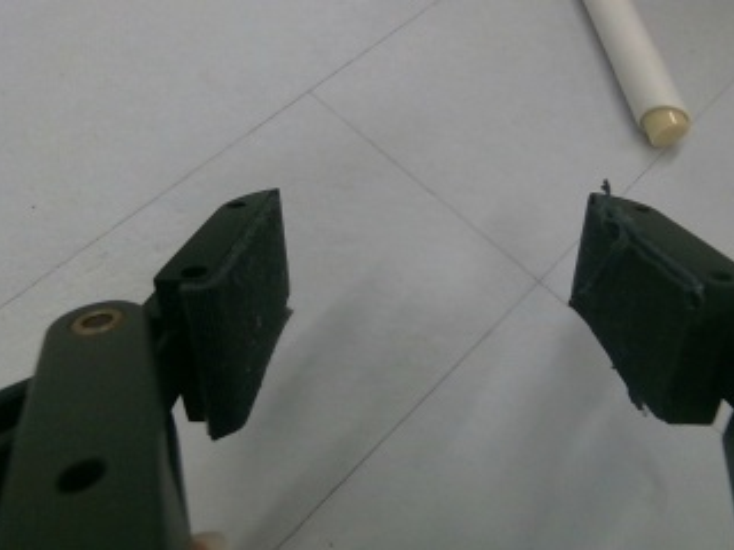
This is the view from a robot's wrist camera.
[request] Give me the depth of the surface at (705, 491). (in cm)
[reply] Approx. 10.3 cm.
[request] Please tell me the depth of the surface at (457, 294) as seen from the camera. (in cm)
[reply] Approx. 12.7 cm.
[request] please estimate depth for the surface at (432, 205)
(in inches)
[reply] Approx. 5.5 in.
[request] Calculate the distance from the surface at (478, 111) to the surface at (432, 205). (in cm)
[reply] Approx. 3.7 cm.
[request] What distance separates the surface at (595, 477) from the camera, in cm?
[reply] Approx. 10.6 cm.
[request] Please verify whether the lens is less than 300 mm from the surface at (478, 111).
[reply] Yes.
